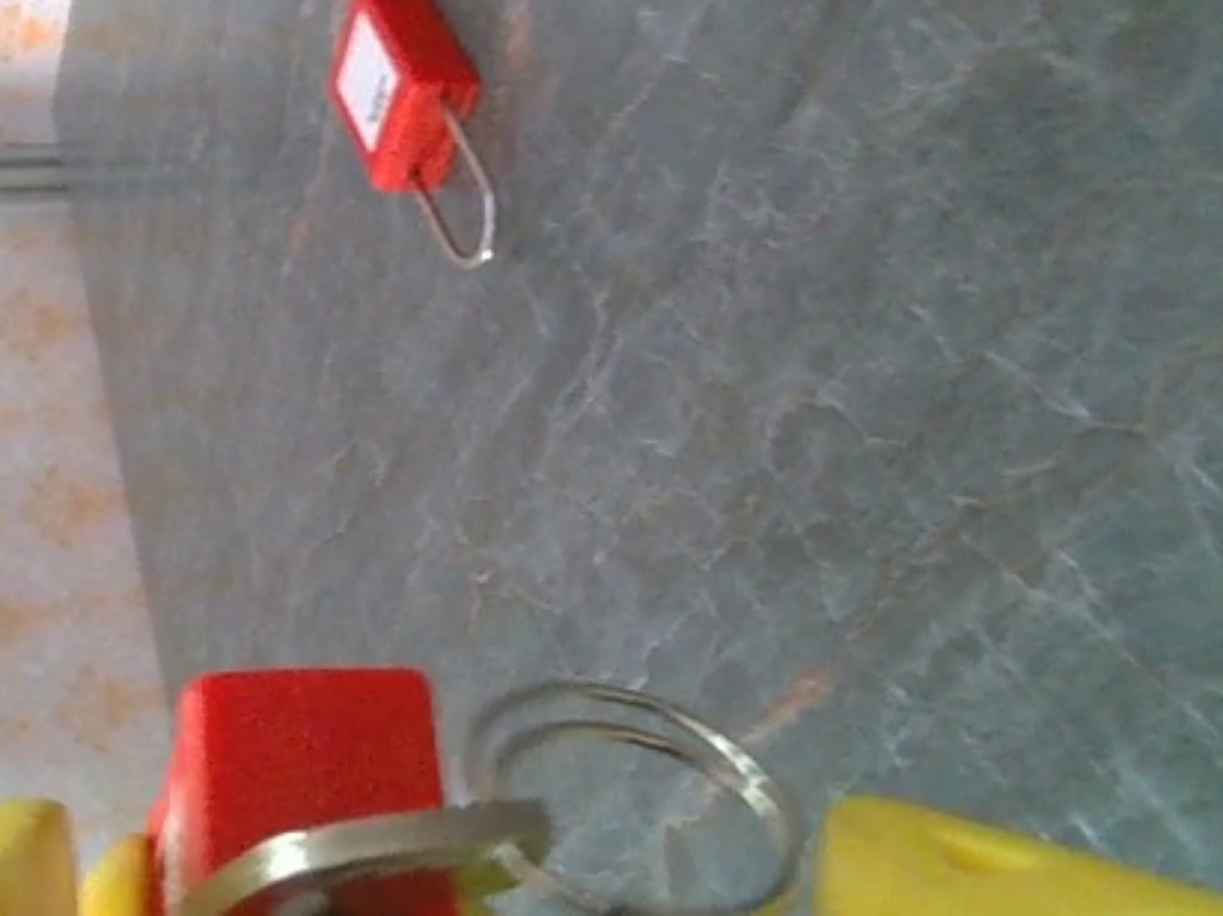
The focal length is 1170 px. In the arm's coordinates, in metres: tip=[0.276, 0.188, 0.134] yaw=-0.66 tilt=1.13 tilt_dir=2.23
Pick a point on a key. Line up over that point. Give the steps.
Key: pixel (358, 860)
Spot straight below the gripper: (448, 856)
Error right in the picture ~ 0.011 m, after correcting for the viewing angle (in raw pixels, the point is left of the landing spot)
Error up in the picture ~ 0.010 m
Picture right, in the arm's axes = (cos(yaw), sin(yaw)) = (cos(-0.66), sin(-0.66)) = (0.790, -0.613)
Picture up, in the arm's axes = (-sin(yaw), cos(yaw)) = (0.613, 0.790)
Move = error right * picture right + error up * picture up = 0.011 * (0.790, -0.613) + 0.010 * (0.613, 0.790) = (0.015, 0.001) m
New position = tip + move = (0.276, 0.188) + (0.015, 0.001) = (0.291, 0.189) m
Length of the move = sqrt(0.015**2 + 0.001**2) = 0.015 m
Lined up before moving (within 0.02 m)? 0.015 < 0.02, so yes
